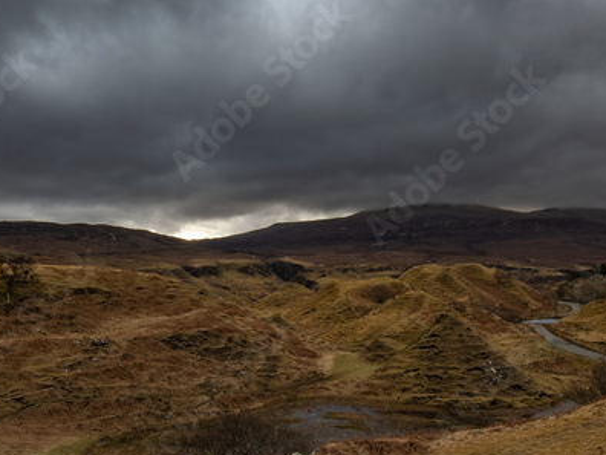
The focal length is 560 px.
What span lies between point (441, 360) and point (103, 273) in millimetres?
46126

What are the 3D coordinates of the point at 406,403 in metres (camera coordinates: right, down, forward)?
(11.98, 20.07, 61.61)

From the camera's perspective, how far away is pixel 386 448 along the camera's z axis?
32.3m

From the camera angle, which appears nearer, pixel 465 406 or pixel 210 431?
pixel 210 431

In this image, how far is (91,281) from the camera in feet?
241

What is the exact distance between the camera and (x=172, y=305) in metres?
75.0

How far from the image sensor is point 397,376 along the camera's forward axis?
2734 inches

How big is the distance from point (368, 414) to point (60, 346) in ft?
104

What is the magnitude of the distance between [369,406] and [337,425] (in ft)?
28.4

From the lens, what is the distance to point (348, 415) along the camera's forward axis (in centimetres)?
5702

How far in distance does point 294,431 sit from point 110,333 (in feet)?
80.7

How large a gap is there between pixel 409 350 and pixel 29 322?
46985 mm

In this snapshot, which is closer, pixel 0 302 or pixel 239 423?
pixel 239 423

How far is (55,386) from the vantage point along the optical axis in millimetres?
51385

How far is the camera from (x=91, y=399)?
51020mm

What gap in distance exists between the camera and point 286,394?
209 ft

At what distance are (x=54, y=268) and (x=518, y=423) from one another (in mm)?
60455

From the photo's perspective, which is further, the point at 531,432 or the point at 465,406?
the point at 465,406

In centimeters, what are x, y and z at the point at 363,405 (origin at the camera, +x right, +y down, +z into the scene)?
(712, 2011, 6161)

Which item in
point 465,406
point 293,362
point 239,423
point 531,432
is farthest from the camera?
point 293,362

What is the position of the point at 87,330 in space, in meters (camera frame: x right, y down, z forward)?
(-23.03, 11.52, 63.30)

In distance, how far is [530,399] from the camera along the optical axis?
61.3 meters

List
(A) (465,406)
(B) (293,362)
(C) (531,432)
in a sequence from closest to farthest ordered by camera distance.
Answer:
(C) (531,432) < (A) (465,406) < (B) (293,362)
